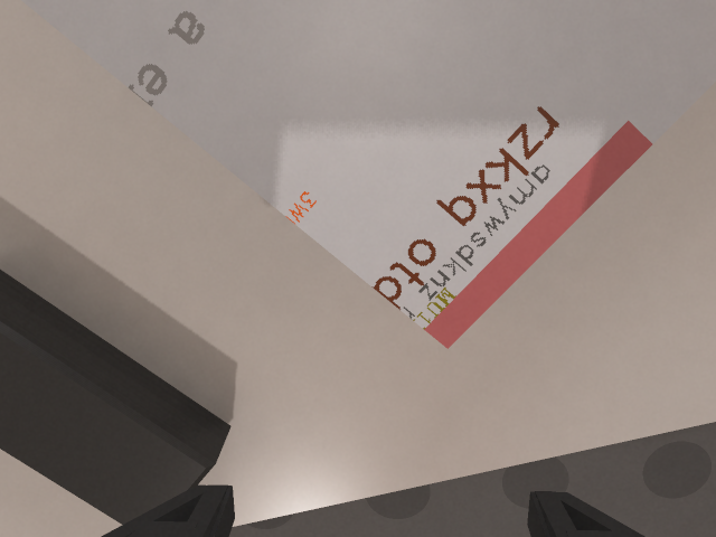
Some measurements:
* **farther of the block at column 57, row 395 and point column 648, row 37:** block at column 57, row 395
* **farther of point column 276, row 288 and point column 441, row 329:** point column 276, row 288
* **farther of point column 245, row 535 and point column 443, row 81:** point column 245, row 535
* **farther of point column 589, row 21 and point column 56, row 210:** point column 56, row 210
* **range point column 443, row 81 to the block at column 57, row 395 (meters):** 0.09
